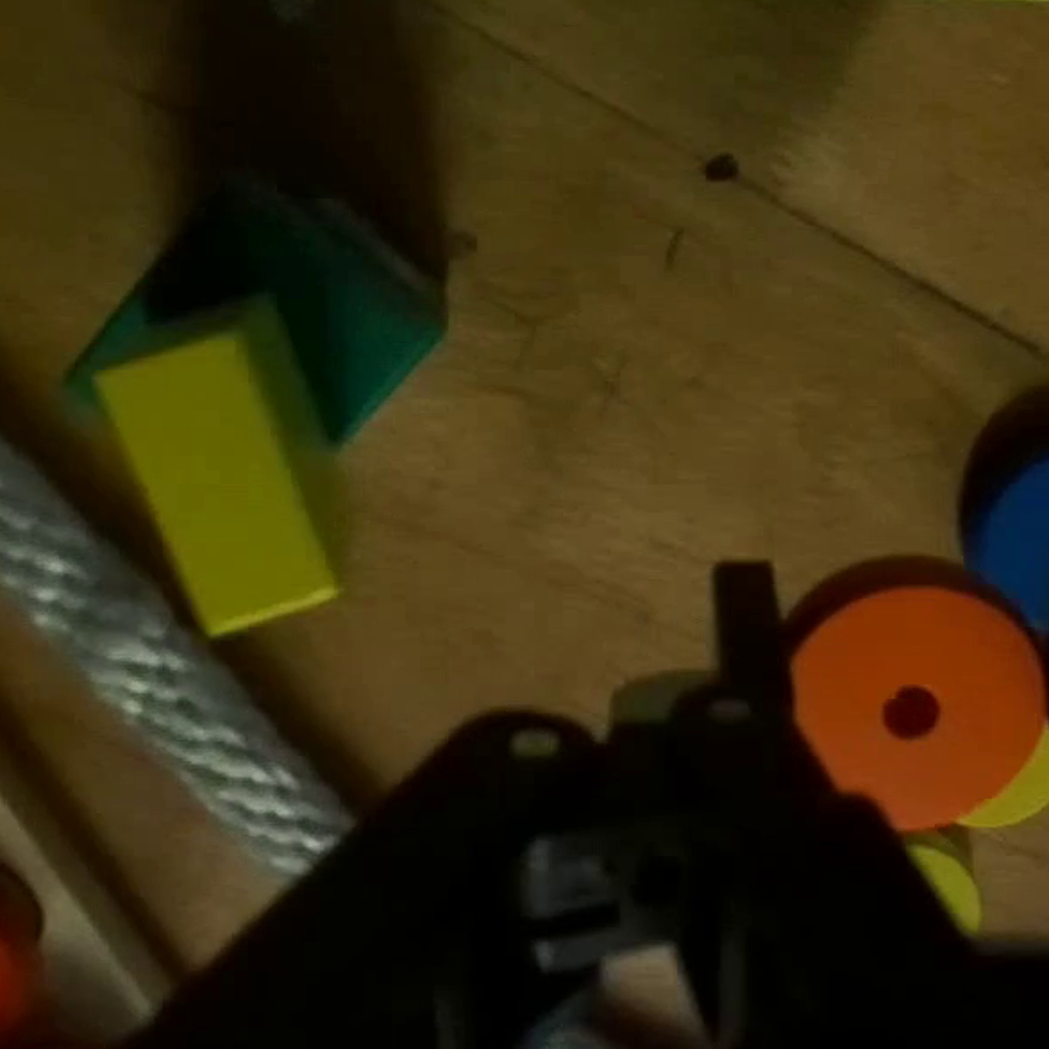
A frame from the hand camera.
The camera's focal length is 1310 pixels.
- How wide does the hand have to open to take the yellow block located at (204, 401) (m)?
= 0.022
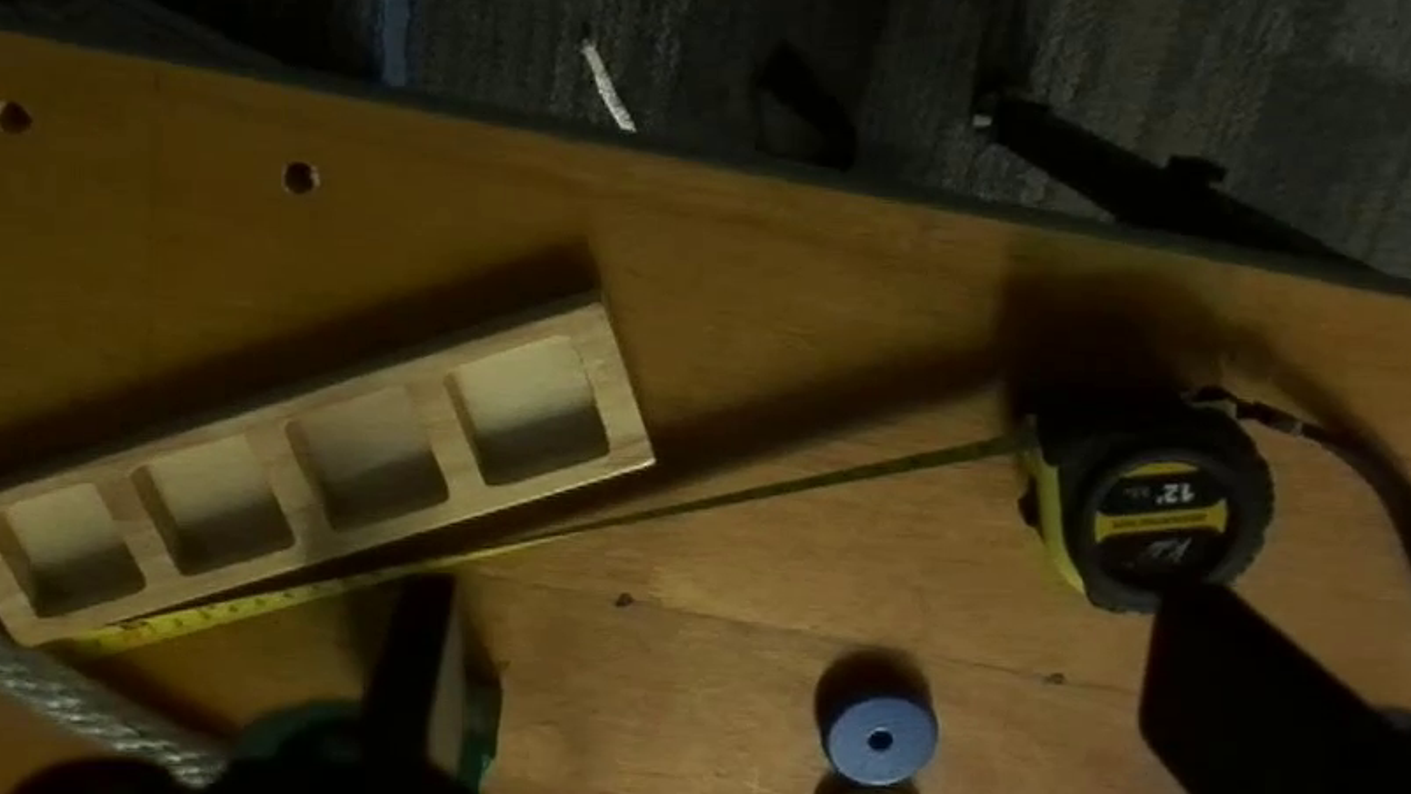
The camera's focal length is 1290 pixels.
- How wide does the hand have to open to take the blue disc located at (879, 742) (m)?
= 0.036
